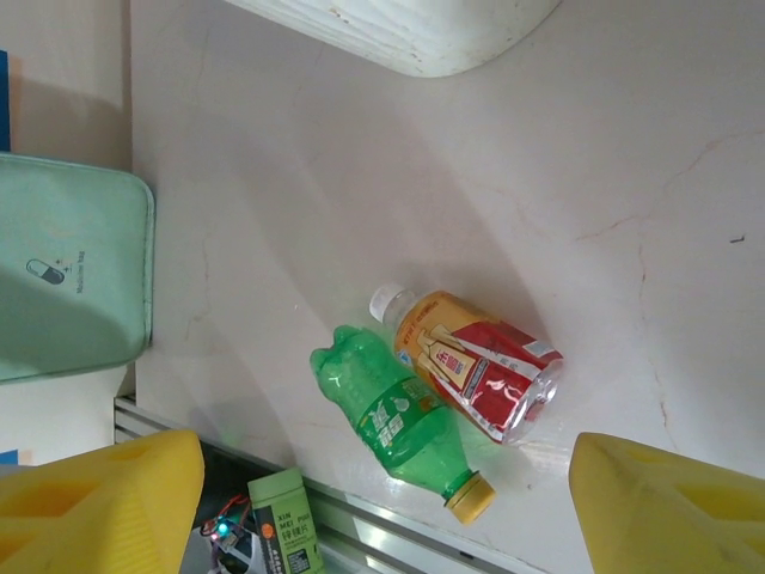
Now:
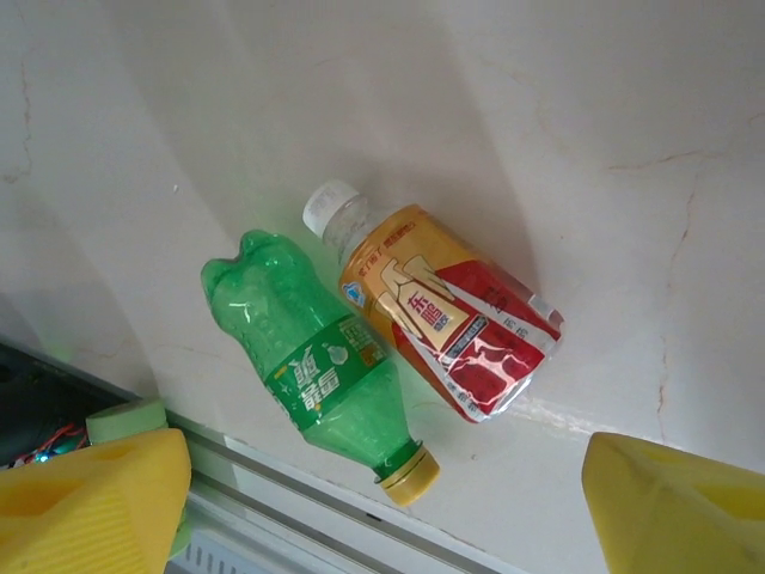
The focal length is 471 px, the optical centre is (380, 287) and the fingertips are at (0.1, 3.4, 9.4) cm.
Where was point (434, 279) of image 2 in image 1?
[450, 338]
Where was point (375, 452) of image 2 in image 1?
[443, 482]
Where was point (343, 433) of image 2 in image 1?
[419, 468]
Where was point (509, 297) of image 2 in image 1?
[505, 343]
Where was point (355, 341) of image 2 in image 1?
[415, 394]
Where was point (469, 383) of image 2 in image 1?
[485, 410]
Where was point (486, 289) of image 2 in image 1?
[487, 340]
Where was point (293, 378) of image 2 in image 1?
[372, 424]
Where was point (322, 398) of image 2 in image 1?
[392, 437]
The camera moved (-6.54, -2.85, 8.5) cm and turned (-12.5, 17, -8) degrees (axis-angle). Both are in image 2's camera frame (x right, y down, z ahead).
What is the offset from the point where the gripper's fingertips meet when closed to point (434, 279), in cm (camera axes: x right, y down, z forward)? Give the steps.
In image 1: (450, 338)
Lens distortion: small
With the camera's turn undone = (450, 338) rotated by (12.5, -17, 8) degrees = (309, 234)
Parallax in x = 309 - 434 = -125 px
Pixels from centre = 309 - 380 = -71 px
Depth = (focal length * move right - pixels from centre * move ahead) / parallax = (471 * (-6.54) - (-71) * 8.5) / (-125) = (-3080.34 - (-603.5)) / (-125) = -2476.84 / (-125) = 19.8 cm
Right of the camera = (x - centre x) * depth / focal length = (434 - 380) * 19.8 / 471 = 2.3 cm
Down from the camera = (y - centre y) * depth / focal length = (279 - 287) * 19.8 / 471 = -0.3 cm
From the fingertips = (right, down, depth) - fingertips = (2.3, -0.3, 19.8) - (0.1, 3.4, 9.4) = (2.2, -3.7, 10.4) cm
Is that point where the fingertips would close? no
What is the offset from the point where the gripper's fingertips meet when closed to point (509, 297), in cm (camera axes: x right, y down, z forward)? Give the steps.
In image 1: (505, 343)
Lens distortion: small
With the camera's turn undone = (505, 343) rotated by (12.5, -17, 8) degrees = (361, 246)
Parallax in x = 361 - 509 = -148 px
Pixels from centre = 361 - 380 = -19 px
Depth = (focal length * move right - pixels from centre * move ahead) / parallax = (471 * (-6.54) - (-19) * 8.5) / (-148) = (-3080.34 - (-161.5)) / (-148) = -2918.84 / (-148) = 19.7 cm
Right of the camera = (x - centre x) * depth / focal length = (509 - 380) * 19.7 / 471 = 5.4 cm
Down from the camera = (y - centre y) * depth / focal length = (297 - 287) * 19.7 / 471 = 0.4 cm
From the fingertips = (right, down, depth) - fingertips = (5.4, 0.4, 19.7) - (0.1, 3.4, 9.4) = (5.3, -3.0, 10.3) cm
Is that point where the fingertips would close? no
